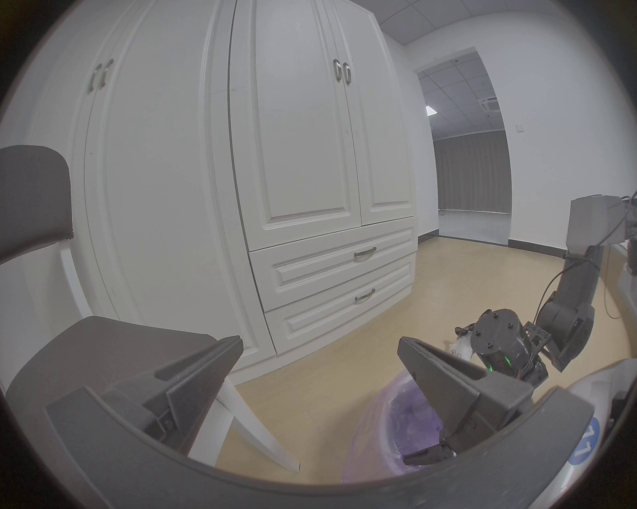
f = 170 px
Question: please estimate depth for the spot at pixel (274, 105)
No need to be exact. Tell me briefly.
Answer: Depth: 377 mm.

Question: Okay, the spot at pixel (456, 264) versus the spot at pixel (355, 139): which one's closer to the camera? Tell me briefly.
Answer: the spot at pixel (355, 139)

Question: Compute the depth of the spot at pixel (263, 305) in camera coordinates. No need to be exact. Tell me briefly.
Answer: 471 mm.

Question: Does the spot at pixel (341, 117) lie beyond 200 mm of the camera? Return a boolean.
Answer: true

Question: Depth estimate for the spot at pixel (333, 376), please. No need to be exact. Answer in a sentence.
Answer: The spot at pixel (333, 376) sits about 506 mm away.

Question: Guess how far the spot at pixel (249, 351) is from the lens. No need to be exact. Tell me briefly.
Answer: About 476 mm from the camera.

